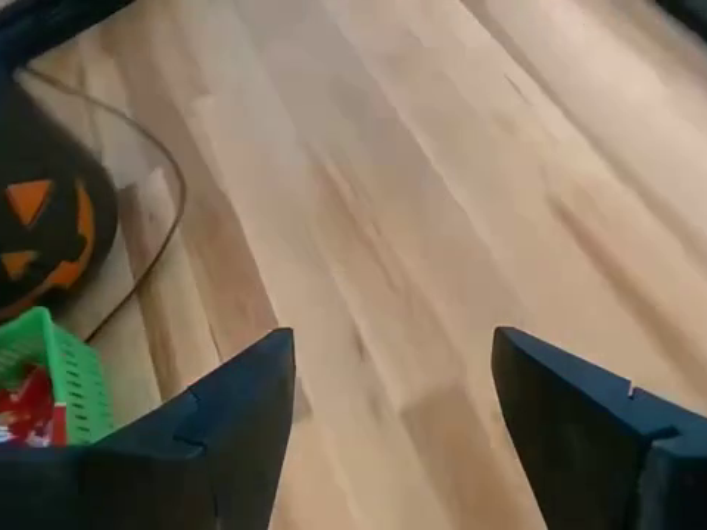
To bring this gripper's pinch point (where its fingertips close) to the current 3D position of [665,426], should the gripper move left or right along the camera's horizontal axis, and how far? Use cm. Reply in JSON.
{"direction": "right", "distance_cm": 2.9}

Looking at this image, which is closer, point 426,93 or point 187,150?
point 426,93

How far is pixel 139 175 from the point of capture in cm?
38.1

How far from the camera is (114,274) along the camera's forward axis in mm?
348

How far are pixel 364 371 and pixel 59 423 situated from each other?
6.03 inches

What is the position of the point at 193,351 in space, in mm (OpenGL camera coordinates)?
(-102, -55, -307)

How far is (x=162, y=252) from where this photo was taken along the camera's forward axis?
0.342m

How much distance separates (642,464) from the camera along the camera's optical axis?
0.059 meters

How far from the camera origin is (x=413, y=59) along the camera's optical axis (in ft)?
1.167

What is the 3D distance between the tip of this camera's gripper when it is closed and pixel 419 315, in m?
0.171

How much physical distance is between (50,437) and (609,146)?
0.340 meters

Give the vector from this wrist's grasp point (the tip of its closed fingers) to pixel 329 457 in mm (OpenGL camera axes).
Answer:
(-25, -86, -151)

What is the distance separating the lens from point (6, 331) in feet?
0.913

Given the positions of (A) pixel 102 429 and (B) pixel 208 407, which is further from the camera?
(A) pixel 102 429

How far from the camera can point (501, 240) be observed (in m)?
0.283

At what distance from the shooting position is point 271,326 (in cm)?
30.0

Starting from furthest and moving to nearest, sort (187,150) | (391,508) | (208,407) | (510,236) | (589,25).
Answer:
(187,150) > (589,25) > (510,236) > (391,508) > (208,407)

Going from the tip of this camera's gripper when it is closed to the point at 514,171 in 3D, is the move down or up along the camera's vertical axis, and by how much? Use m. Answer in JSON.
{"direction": "up", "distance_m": 0.077}

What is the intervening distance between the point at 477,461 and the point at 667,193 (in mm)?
184

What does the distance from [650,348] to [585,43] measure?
210 millimetres

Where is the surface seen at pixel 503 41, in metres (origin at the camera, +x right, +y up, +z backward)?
(0.107, 0.160, -0.340)

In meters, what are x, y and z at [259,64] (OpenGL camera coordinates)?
(-0.077, 0.167, -0.396)

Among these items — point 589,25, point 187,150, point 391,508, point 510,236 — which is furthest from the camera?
point 187,150

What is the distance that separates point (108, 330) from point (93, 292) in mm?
35

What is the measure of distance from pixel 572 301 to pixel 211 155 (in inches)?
10.82

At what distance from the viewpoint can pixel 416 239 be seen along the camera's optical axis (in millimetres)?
298

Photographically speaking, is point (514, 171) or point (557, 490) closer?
point (557, 490)
